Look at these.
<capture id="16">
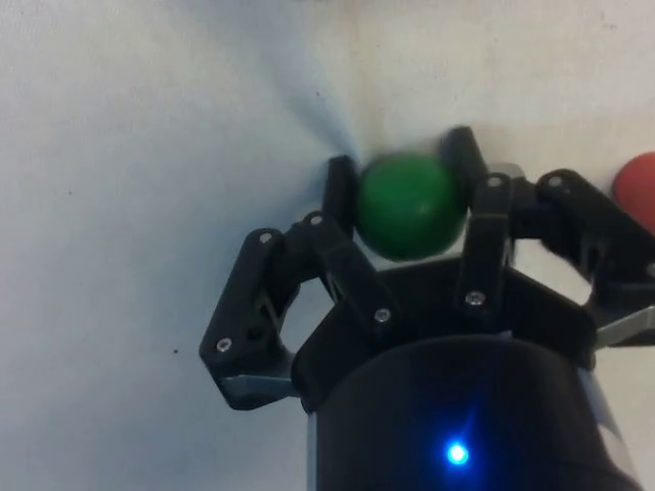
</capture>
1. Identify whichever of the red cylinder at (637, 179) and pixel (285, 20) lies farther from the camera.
the red cylinder at (637, 179)
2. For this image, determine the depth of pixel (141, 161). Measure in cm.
25.2 centimetres
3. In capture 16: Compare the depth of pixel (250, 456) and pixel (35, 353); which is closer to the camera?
pixel (35, 353)
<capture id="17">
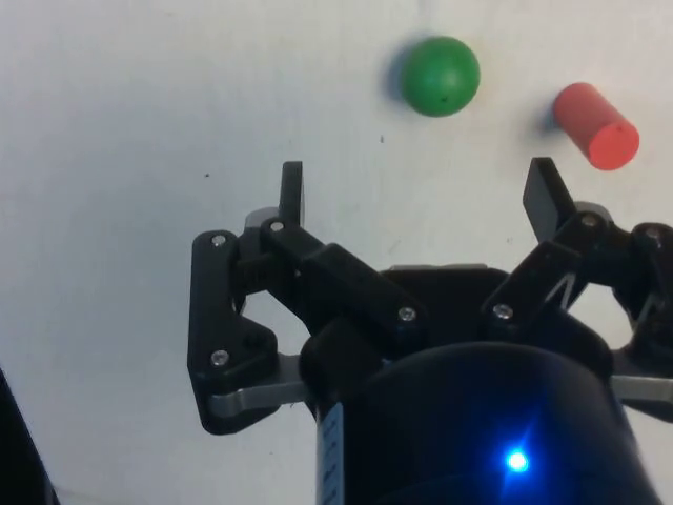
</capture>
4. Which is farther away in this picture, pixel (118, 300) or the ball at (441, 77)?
pixel (118, 300)
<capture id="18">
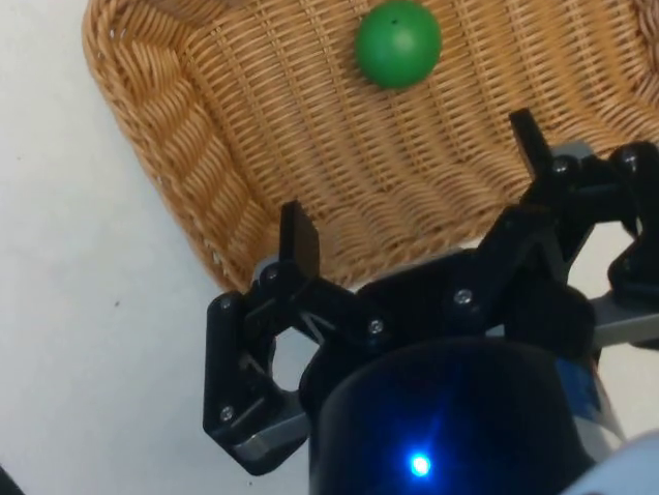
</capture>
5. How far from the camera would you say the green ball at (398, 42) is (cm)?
33.2 centimetres
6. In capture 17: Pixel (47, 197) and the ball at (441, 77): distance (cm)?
26.2 centimetres
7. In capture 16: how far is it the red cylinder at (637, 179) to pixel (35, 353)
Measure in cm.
28.9 centimetres
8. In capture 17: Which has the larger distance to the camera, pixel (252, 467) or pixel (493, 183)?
pixel (252, 467)
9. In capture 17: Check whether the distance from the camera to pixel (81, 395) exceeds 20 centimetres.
yes
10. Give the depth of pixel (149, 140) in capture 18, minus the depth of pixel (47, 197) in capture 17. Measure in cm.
-10.2 centimetres
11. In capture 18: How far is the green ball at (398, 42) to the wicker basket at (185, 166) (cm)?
13.0 centimetres
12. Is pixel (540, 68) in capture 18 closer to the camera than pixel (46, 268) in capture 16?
no
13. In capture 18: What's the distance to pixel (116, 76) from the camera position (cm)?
30.6 centimetres
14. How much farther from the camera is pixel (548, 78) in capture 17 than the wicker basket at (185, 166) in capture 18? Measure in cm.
5.4 centimetres
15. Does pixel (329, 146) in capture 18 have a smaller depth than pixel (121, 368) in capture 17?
yes
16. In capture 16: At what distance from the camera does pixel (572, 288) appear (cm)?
30.7 centimetres
